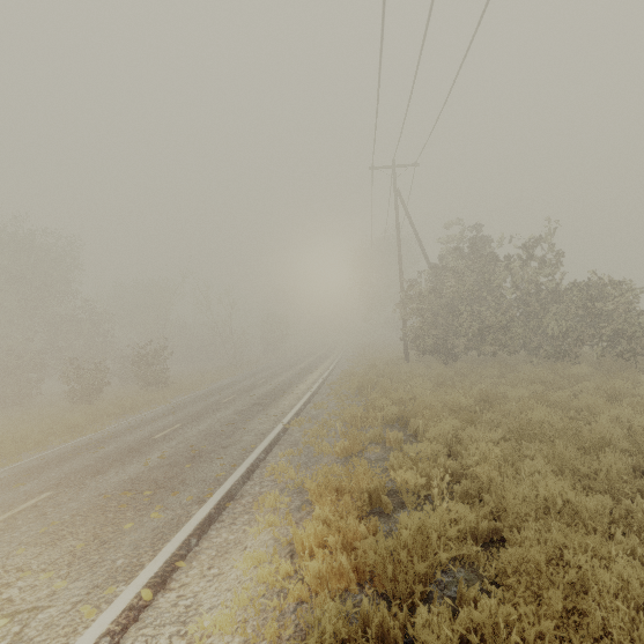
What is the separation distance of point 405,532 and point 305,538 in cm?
141

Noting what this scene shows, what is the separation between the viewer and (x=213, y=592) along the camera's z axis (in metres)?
4.05

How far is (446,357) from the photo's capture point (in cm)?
1825

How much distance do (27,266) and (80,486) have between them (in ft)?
87.1

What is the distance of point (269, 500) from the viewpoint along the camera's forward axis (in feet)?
19.2

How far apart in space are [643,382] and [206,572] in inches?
469

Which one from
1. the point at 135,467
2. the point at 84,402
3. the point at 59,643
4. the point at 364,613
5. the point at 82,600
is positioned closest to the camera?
the point at 364,613

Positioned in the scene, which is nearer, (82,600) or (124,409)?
(82,600)

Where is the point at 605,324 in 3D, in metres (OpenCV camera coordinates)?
(9.90, 0.12, 13.08)

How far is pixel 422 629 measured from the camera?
9.07ft

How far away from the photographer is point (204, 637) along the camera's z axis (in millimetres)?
3347

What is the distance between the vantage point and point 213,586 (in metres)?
4.14

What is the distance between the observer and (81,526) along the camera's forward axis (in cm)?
553

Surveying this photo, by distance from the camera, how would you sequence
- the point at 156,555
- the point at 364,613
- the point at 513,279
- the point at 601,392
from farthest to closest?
the point at 513,279 > the point at 601,392 > the point at 156,555 > the point at 364,613

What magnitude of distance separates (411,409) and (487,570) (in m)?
6.18

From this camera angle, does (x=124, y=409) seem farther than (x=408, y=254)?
No

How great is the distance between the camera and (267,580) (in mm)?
4131

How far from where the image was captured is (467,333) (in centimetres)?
1802

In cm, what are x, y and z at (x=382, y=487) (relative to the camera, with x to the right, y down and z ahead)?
(91, 252, 556)

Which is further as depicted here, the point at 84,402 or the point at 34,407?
the point at 34,407
